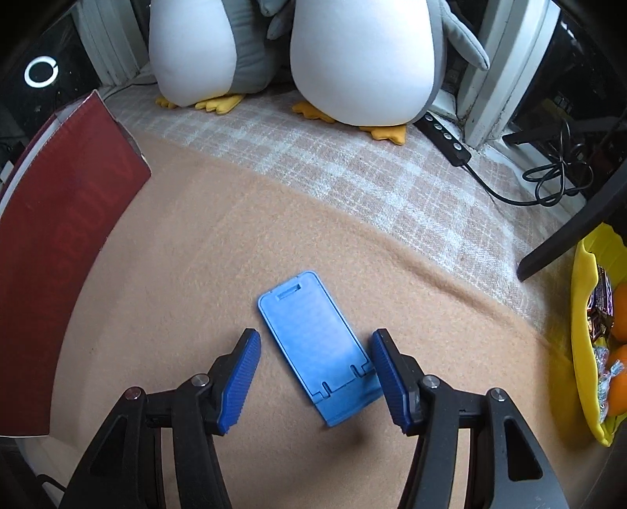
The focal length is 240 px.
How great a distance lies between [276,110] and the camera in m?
0.195

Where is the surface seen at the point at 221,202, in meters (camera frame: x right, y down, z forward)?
(-0.065, -0.049, 0.155)

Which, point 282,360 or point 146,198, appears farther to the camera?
point 146,198

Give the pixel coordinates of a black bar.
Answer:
(568, 231)

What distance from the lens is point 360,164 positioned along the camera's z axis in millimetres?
166

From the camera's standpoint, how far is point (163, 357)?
11.9 cm

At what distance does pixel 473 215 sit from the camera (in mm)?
150

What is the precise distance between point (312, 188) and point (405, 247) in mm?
74

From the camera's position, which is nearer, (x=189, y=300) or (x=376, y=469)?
(x=376, y=469)

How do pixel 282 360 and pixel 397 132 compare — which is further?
pixel 397 132

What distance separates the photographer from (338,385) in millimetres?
111

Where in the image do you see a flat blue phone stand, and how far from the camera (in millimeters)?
[318,349], 118 millimeters

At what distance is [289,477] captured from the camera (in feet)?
0.316

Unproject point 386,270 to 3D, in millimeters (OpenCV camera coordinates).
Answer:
(42, -1, 136)

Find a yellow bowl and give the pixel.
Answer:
[584,345]

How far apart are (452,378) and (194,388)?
0.130 m

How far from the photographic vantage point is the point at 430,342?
4.76 inches

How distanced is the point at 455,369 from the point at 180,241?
19.1cm

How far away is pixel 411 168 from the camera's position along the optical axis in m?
0.166

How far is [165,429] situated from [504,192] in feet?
1.038
